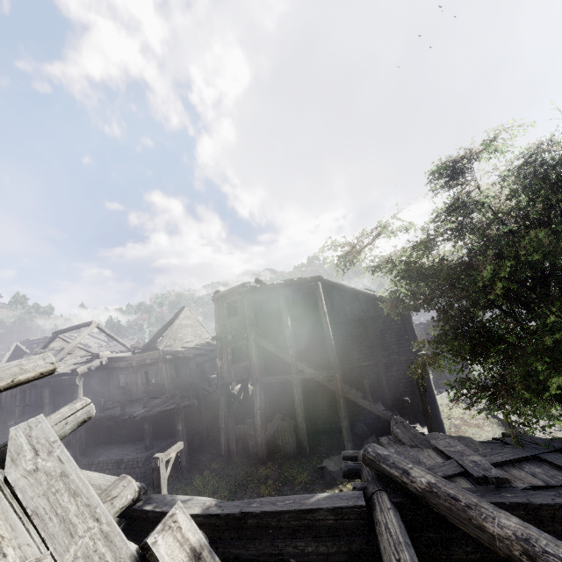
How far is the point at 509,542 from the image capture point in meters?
3.08

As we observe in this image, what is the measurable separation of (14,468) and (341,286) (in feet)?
58.3

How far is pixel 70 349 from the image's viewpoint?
74.8ft

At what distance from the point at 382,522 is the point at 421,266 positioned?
732cm

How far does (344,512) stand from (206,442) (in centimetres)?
1626

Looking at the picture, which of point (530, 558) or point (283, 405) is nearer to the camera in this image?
point (530, 558)

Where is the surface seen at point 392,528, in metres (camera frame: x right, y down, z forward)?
(1.44, 3.19, 3.62)

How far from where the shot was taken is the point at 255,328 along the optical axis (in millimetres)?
17297

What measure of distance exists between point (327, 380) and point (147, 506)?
12.1m

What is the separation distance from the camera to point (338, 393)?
51.0 ft

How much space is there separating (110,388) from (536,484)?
74.5 ft

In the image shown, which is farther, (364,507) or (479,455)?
(479,455)

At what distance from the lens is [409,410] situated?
48.6 ft

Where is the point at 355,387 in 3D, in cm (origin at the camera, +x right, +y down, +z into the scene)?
(462, 664, 1750)

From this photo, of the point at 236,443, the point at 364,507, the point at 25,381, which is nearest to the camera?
the point at 25,381

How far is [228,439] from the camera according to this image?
17891mm

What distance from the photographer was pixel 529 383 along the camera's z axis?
561 centimetres

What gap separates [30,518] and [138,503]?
3965 mm

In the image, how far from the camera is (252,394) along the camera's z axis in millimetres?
22188

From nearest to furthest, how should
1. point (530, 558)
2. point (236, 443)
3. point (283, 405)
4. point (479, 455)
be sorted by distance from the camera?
point (530, 558) → point (479, 455) → point (236, 443) → point (283, 405)

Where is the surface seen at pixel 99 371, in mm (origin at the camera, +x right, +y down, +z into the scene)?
(-13007, 6519, 20156)

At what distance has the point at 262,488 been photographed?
1319cm

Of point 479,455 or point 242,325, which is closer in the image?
point 479,455
